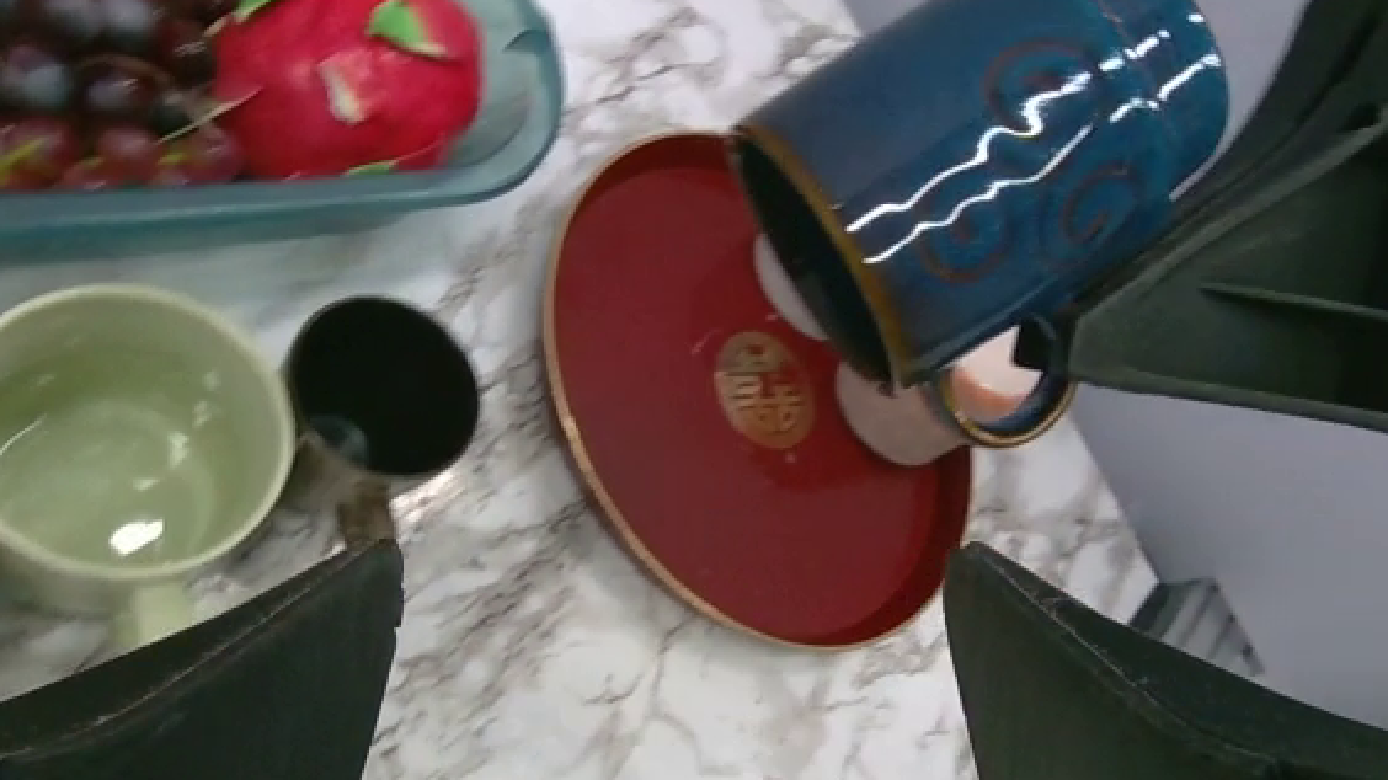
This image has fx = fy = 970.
Relative to the dark mug at (385, 392), the small blue glazed ceramic mug at (995, 146) in camera depth is closer.
Which way the small blue glazed ceramic mug at (995, 146) moves to reach the dark mug at (385, 392), left or right in the image: left.
Pushing the round red lacquered tray at (712, 444) to the small blue glazed ceramic mug at (995, 146) moves it, in depth from the camera, closer
direction to move the round red lacquered tray at (712, 444) to reach the small blue glazed ceramic mug at (995, 146), left or right: right
Looking at the image, the small blue glazed ceramic mug at (995, 146) is positioned relative to the dark mug at (385, 392) in this vertical direction: up.
The answer for where the round red lacquered tray at (712, 444) is vertically in the image relative to the small blue glazed ceramic mug at (995, 146) is down.
